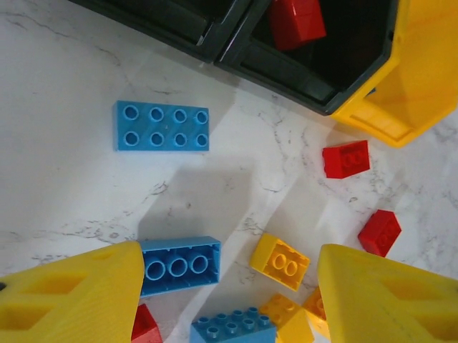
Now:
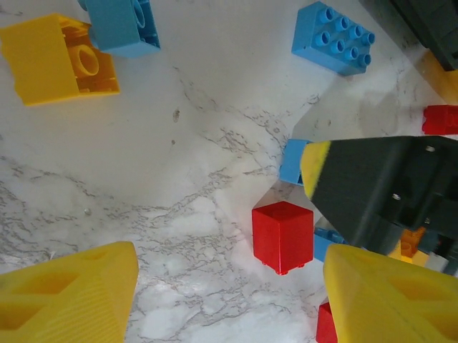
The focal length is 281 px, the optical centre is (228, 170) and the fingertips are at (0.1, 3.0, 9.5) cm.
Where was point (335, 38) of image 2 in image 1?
[152, 131]
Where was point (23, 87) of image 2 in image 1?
out of view
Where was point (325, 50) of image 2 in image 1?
[141, 147]
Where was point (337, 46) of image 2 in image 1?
[152, 140]
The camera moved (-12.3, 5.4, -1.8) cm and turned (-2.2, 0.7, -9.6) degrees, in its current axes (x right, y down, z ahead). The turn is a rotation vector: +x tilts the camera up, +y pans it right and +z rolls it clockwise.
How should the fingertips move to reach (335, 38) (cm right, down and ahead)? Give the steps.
Match in image 1: (152, 131)
Lens distortion: small
With the camera's turn undone = (152, 131) rotated by (2.2, -0.7, 9.6) degrees = (156, 107)
Shift in x = 156 - 335 = -179 px
Pixels from centre = 156 - 228 = -72 px
Depth = (focal length * move right - pixels from centre * move ahead) / shift = (281 * (-12.3) - (-72) * (-1.8)) / (-179) = (-3456.3 - 129.6) / (-179) = -3585.9 / (-179) = 20.0 cm
Right of the camera ≈ 7.8 cm
Down from the camera ≈ -9.5 cm
Offset = (right, down, depth) - fingertips = (7.8, -9.5, 20.0) - (0.1, 3.0, 9.5) = (7.7, -12.5, 10.5) cm
Between the fingers? no
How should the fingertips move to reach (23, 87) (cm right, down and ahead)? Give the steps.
Match in image 1: out of view, so can't triangulate
Estimated depth ≈ 11.9 cm
Right of the camera = (x - centre x) * depth / focal length = (23 - 228) * 11.9 / 281 = -8.7 cm
Down from the camera = (y - centre y) * depth / focal length = (87 - 170) * 11.9 / 281 = -3.5 cm
Offset = (right, down, depth) - fingertips = (-8.7, -3.5, 11.9) - (0.1, 3.0, 9.5) = (-8.8, -6.5, 2.4) cm
Between the fingers? no
